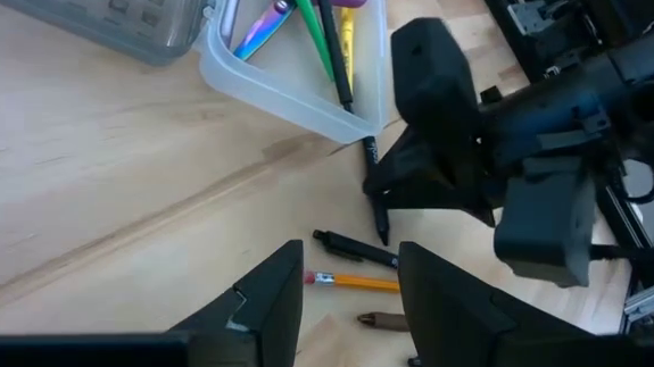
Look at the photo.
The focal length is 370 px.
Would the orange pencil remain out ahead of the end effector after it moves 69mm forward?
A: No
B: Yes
B
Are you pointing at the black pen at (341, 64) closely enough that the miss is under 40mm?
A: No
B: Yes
A
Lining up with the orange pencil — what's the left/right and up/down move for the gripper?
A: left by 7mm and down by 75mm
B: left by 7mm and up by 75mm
A
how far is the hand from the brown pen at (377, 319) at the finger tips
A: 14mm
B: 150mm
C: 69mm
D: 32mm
B
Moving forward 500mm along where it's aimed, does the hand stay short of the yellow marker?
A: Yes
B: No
B
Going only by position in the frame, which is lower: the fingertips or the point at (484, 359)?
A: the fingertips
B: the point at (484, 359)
B
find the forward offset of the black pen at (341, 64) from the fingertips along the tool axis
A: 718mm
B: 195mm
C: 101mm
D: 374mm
B
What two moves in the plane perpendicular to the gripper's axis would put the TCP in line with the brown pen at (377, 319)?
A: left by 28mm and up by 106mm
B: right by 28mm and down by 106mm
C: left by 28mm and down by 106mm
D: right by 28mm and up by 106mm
B
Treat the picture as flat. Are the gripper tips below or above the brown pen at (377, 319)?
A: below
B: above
B
